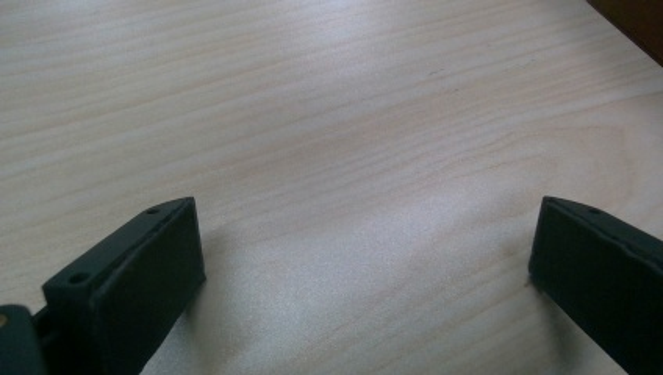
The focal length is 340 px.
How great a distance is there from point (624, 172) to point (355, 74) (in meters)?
0.111

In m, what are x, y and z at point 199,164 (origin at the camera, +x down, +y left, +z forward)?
(-0.008, 0.048, 0.122)

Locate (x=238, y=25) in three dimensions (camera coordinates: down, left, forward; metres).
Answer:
(-0.073, 0.042, 0.153)

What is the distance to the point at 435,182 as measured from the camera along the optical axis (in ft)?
0.404

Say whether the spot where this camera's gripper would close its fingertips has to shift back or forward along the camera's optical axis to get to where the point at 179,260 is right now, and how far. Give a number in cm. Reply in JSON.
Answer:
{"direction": "back", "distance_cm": 3.7}

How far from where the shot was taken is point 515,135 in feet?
0.440

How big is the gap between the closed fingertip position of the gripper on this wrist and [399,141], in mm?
34

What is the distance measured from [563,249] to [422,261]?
0.041m

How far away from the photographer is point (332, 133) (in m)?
0.129

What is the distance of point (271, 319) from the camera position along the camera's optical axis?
0.331 feet

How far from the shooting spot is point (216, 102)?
13.4cm

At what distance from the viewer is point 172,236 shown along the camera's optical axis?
0.074m

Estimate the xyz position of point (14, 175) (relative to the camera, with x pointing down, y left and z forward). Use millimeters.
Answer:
(-4, 111, 118)

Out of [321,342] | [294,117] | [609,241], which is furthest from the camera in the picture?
[294,117]

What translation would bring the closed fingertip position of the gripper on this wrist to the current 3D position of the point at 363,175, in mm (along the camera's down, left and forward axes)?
(-12, -2, 9)

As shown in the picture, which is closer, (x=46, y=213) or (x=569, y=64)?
(x=46, y=213)

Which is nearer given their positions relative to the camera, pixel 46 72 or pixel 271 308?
pixel 271 308

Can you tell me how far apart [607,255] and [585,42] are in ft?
0.458

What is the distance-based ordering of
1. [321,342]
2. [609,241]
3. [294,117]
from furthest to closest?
[294,117], [321,342], [609,241]

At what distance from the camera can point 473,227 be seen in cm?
11.6

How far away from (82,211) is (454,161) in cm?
13.2

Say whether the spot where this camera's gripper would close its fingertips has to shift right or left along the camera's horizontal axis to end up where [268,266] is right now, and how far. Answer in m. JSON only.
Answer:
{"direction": "left", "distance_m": 0.030}

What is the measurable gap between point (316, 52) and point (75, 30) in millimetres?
108

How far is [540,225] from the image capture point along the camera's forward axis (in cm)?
8.7

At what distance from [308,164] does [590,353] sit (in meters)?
0.097

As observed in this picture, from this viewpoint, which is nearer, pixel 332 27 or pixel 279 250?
pixel 279 250

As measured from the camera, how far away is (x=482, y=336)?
0.100 m
